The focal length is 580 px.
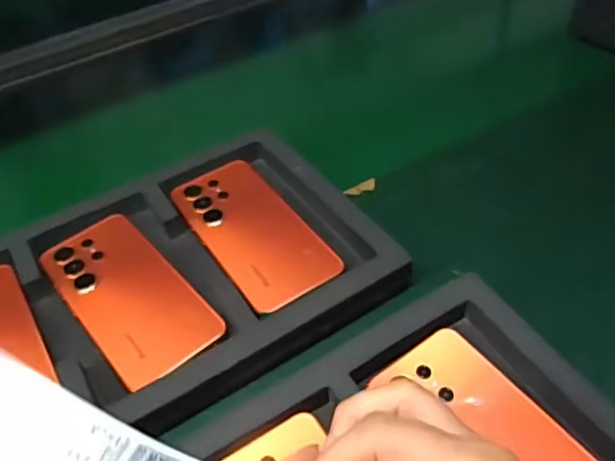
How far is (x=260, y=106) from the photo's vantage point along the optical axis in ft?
7.182

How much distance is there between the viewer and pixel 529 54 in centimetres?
187.2

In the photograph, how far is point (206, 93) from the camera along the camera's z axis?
209.7 centimetres

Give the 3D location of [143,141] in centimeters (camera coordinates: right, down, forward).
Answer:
(-58.3, -31.6, 204.7)

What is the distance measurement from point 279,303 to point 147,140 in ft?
5.826

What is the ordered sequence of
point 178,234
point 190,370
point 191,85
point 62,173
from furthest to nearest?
1. point 191,85
2. point 62,173
3. point 178,234
4. point 190,370

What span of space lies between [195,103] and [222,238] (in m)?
1.728

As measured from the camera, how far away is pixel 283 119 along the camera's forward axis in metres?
2.262

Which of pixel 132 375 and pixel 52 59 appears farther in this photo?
pixel 52 59

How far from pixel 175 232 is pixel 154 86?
1614 millimetres

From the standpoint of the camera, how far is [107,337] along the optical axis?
41.1 cm

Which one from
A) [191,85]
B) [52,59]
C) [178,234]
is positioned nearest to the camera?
[178,234]

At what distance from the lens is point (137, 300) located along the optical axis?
436 millimetres

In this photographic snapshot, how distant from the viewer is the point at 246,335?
399 mm

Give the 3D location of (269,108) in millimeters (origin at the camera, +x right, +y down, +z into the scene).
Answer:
(-144, -465, 2211)

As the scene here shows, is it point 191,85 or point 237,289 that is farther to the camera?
point 191,85

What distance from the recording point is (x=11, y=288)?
0.457 meters

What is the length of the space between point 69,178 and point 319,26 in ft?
3.295

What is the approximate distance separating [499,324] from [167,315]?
0.766 feet

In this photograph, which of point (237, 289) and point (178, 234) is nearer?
point (237, 289)

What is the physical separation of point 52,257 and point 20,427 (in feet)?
0.752

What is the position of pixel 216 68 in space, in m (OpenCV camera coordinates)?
(-0.325, -0.574, 2.055)

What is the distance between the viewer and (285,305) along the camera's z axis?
416 millimetres
